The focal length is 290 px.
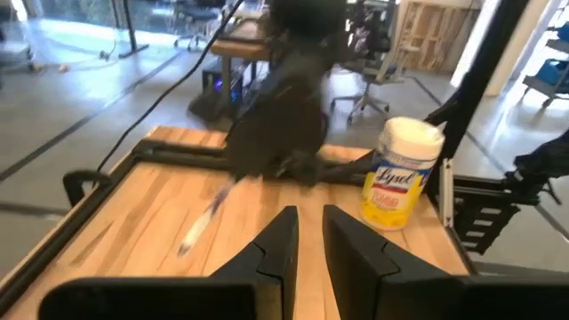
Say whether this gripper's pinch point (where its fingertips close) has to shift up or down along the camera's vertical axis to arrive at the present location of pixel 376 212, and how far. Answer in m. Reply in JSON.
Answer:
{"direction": "down", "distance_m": 0.080}

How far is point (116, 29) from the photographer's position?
461.4 centimetres

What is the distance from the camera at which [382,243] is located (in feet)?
0.241

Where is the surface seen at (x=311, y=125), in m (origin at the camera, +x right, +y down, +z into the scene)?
(0.021, -0.031, 0.243)

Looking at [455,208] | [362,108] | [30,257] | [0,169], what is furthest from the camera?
[362,108]

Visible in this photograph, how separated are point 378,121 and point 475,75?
2687 millimetres

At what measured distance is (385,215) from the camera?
573 millimetres

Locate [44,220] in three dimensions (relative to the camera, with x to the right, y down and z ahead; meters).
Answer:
(-1.372, 0.331, 1.617)

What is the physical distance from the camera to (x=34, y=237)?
1519 mm

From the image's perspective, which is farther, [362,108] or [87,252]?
[362,108]

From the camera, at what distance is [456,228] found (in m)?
0.760

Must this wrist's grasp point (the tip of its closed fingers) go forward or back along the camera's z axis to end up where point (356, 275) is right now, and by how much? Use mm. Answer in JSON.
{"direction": "back", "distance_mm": 38}

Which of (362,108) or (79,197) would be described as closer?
(79,197)

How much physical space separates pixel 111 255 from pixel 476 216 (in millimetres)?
826

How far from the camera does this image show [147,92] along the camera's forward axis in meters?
3.252

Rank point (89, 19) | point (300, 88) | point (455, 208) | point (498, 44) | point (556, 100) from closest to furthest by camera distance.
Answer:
point (300, 88)
point (498, 44)
point (455, 208)
point (556, 100)
point (89, 19)

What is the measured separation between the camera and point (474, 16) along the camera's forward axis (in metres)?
4.361

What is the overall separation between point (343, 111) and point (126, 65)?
3038mm

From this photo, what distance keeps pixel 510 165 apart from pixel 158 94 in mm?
3623

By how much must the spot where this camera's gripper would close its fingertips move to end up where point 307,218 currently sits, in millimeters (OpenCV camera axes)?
(34, 98, 497)

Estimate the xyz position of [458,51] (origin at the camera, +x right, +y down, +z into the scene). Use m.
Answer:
(2.794, -1.813, 4.629)

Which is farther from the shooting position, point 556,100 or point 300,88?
point 556,100

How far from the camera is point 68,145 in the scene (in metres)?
2.262

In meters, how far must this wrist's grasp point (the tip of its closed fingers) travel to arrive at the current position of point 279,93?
0.142

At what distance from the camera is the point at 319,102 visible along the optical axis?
0.771ft

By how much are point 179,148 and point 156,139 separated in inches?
3.41

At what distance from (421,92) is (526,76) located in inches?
63.60
